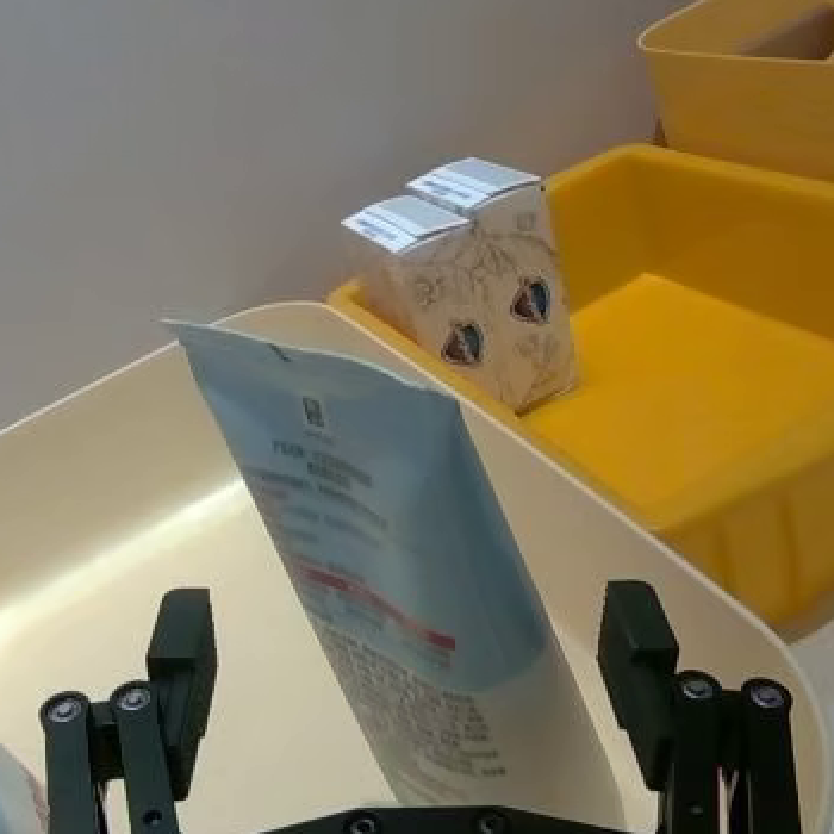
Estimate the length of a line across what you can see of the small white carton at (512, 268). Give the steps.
Real span ≈ 11.0 cm
Edges: (465, 161), (566, 390)
Span in the image = √((566 − 465)² + (390 − 161)²) = 250 px
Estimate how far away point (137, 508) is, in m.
0.442
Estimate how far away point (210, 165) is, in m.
0.405
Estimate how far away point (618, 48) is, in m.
0.461
